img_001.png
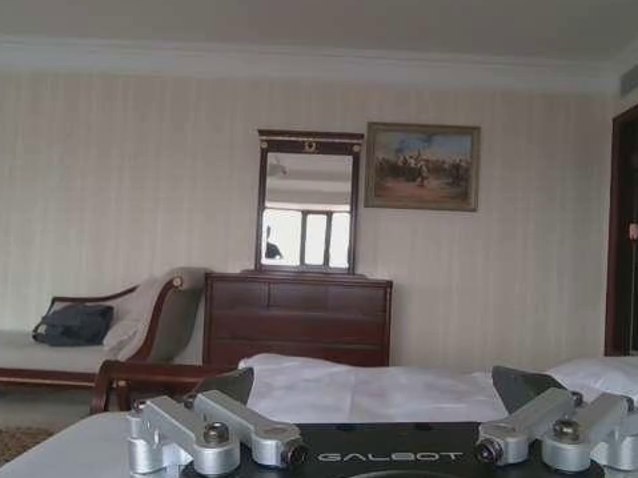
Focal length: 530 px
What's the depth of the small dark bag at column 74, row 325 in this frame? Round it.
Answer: 10 feet
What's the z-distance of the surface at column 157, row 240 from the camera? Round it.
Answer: 12 feet
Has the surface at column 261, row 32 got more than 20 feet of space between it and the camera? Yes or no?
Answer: No
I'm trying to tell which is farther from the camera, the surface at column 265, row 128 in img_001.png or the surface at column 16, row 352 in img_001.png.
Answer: The surface at column 265, row 128 in img_001.png
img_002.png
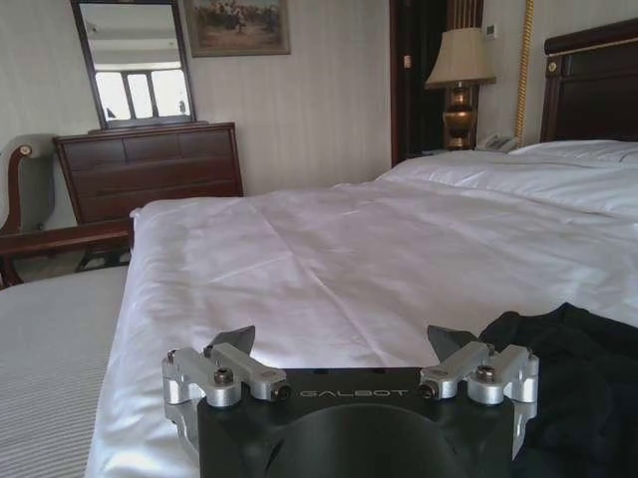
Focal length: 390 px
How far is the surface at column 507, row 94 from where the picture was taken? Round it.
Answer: 8 feet
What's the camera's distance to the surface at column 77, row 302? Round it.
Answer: 4 feet
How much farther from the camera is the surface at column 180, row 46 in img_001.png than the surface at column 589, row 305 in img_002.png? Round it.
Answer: 11 feet
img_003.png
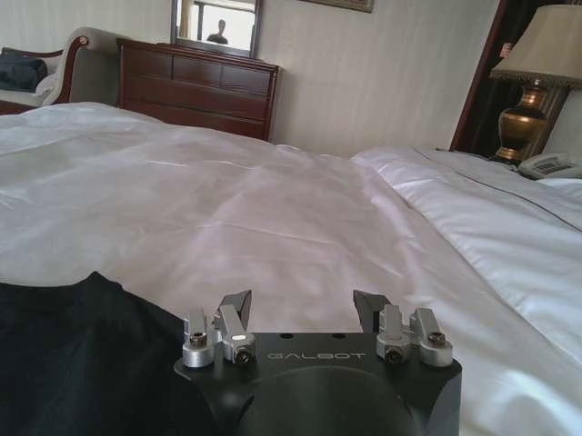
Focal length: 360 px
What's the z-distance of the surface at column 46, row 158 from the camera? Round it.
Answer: 2 feet
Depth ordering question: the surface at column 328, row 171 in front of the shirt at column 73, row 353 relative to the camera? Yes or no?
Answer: No
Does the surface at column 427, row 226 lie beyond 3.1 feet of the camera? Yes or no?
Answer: No
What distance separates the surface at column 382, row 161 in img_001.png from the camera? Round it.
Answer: 12 feet
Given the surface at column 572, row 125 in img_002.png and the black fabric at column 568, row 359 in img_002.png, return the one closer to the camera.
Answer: The black fabric at column 568, row 359 in img_002.png
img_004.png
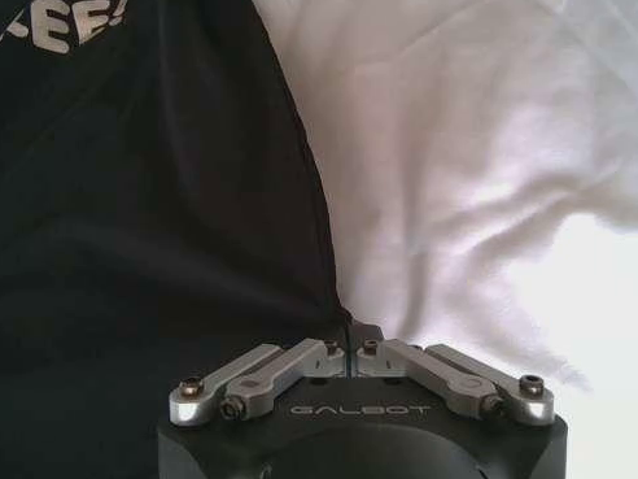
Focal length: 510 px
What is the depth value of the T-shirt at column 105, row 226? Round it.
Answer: 1 foot
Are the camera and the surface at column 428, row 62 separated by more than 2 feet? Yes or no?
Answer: No
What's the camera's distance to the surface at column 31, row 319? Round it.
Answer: 1 foot
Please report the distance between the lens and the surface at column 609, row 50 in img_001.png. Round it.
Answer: 11 feet
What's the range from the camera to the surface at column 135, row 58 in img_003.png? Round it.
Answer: 8 feet
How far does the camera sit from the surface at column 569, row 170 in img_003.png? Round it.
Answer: 5 feet
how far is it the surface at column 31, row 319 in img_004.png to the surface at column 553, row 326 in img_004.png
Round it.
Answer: 1 foot
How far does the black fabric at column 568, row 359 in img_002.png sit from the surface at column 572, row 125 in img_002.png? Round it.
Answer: 7 feet
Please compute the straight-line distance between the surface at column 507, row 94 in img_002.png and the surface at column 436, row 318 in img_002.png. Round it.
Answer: 8 feet
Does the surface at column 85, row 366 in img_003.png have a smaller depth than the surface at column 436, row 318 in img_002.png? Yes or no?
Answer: Yes
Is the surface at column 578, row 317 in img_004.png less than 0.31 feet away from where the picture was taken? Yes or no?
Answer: No
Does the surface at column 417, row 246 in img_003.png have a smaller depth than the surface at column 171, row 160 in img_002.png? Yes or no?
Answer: Yes
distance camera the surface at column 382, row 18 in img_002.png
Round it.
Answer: 11 feet
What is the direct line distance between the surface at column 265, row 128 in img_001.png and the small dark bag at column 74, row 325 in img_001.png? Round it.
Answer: 6 feet
